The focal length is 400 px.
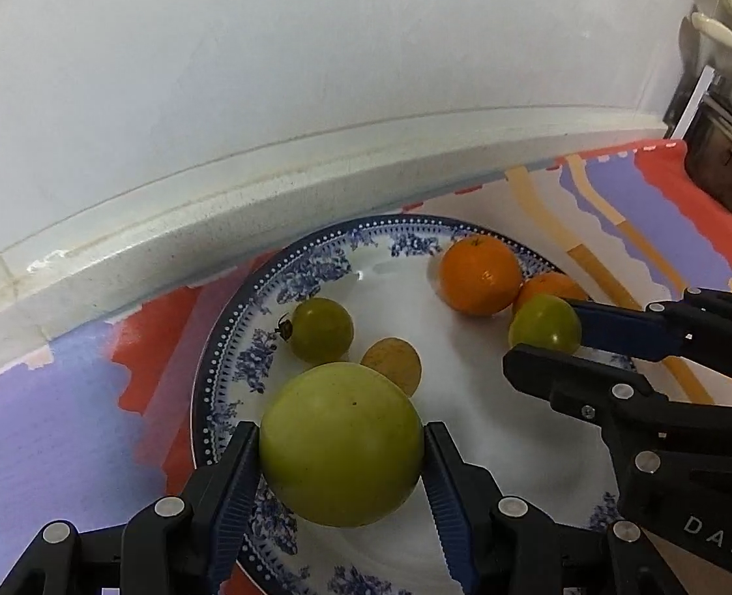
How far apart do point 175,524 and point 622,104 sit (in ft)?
1.635

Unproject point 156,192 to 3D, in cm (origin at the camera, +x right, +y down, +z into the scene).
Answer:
(-9.4, -5.0, 16.1)

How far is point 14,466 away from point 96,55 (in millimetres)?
180

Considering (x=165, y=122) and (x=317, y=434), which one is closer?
(x=317, y=434)

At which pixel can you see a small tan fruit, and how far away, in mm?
[394,363], 158 mm

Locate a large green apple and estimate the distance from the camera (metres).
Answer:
[341, 453], 0.087 metres

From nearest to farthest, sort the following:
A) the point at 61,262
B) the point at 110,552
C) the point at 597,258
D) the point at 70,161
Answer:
the point at 110,552, the point at 70,161, the point at 61,262, the point at 597,258

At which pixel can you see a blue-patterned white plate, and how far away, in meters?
[508, 460], 0.157 meters

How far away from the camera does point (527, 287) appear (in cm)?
18.5

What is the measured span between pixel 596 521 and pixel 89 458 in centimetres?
22.5

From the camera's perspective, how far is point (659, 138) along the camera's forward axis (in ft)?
1.342

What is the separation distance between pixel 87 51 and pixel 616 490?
0.282m

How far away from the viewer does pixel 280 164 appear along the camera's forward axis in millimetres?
190

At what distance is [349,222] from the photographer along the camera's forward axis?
0.219 meters

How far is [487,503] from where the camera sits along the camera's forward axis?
0.249ft

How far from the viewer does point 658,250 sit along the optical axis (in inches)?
11.11

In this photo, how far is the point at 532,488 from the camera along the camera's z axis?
149 mm

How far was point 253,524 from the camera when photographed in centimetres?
12.1

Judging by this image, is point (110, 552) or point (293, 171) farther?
point (293, 171)

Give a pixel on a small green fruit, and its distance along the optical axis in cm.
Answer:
[543, 321], 14.1 cm

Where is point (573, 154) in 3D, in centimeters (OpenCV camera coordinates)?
(19.1, -13.4, 31.8)
